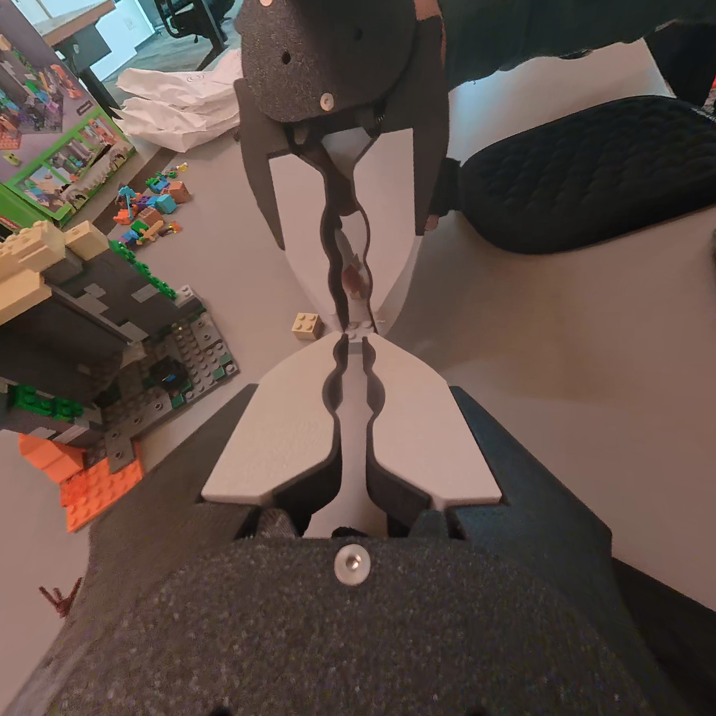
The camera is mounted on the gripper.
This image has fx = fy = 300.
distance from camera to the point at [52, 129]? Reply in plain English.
About 15.0 inches from the camera.
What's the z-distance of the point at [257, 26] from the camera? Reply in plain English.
Maybe 4.7 inches.
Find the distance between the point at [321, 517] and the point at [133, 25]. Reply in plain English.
Around 257.1 inches.
